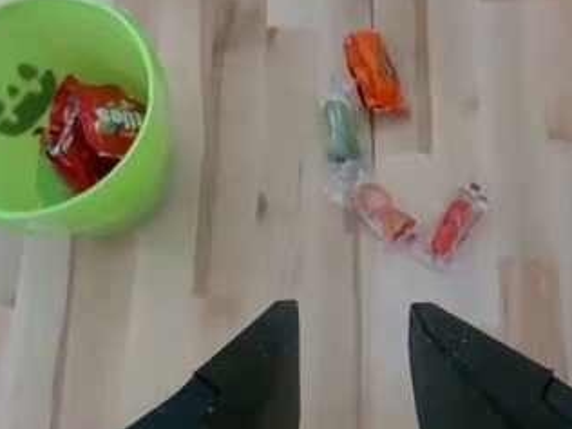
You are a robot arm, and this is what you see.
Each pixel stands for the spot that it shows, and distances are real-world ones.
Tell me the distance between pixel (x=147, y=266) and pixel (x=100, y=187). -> 11.7 cm.
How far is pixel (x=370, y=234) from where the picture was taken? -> 43.0 cm.
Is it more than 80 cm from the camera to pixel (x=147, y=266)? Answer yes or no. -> No.
